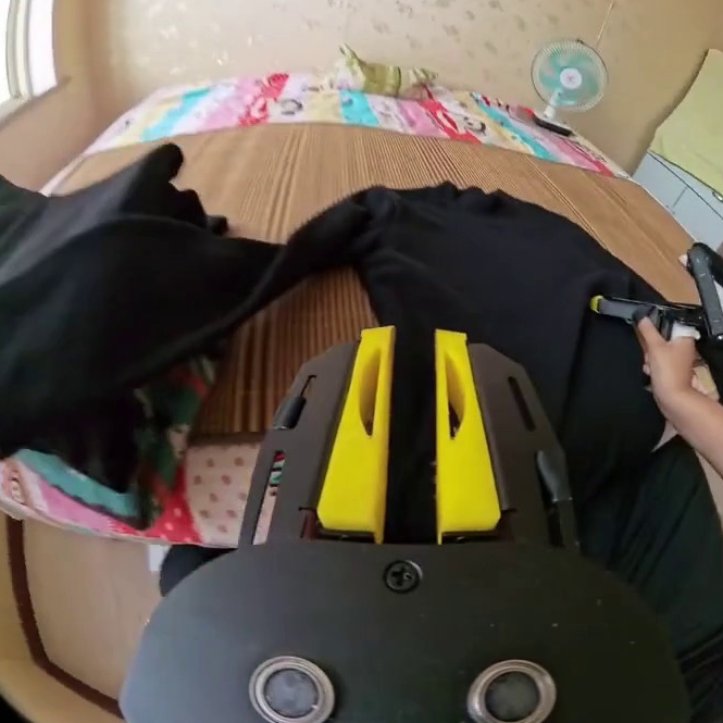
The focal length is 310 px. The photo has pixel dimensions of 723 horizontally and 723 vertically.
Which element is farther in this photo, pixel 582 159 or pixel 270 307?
pixel 582 159

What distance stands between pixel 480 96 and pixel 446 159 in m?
1.014

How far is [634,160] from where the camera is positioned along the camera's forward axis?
4.213 ft

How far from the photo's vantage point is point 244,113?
778mm

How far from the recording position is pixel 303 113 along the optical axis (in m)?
0.787

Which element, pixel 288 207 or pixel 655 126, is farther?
pixel 655 126

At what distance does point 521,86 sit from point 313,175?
1.535 metres

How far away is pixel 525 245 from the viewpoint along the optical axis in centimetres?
46.7

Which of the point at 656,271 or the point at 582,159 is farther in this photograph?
the point at 582,159

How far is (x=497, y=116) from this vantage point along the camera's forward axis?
1002 millimetres

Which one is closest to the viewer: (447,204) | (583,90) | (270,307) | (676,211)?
(270,307)

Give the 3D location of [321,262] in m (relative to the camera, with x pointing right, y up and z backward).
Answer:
(-0.056, 0.129, -0.395)

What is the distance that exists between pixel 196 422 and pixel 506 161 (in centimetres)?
98.0

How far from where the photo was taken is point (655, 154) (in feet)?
3.683

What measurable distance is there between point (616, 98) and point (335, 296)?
7.232ft

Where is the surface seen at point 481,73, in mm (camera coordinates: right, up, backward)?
(547, 1483, -1063)

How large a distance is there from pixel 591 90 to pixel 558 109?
21.8 centimetres

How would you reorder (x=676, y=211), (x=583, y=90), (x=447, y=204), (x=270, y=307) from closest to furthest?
(x=270, y=307) → (x=447, y=204) → (x=583, y=90) → (x=676, y=211)

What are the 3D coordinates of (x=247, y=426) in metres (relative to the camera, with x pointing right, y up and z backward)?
(-0.117, -0.066, -0.305)

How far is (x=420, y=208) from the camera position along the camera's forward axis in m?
0.499

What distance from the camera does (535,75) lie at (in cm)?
89.8

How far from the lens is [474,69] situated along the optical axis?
1.047 m

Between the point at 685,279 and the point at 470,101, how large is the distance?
124.6cm
